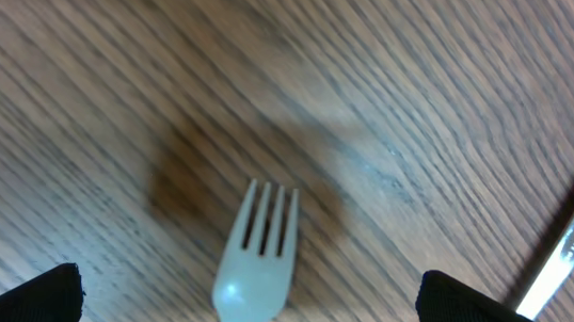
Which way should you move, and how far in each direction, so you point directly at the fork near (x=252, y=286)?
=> Right by 0.1 cm and down by 2.0 cm.
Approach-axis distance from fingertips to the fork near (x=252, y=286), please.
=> 1.8 cm.
